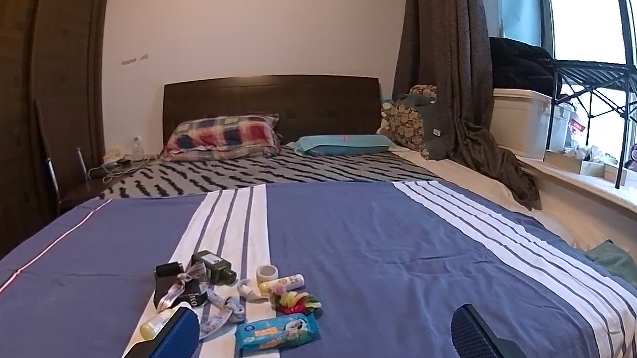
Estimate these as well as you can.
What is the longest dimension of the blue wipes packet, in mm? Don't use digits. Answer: ninety-seven millimetres
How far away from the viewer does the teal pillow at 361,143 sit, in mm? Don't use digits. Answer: one thousand seven hundred six millimetres
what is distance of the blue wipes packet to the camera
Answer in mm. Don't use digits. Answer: three hundred forty-six millimetres
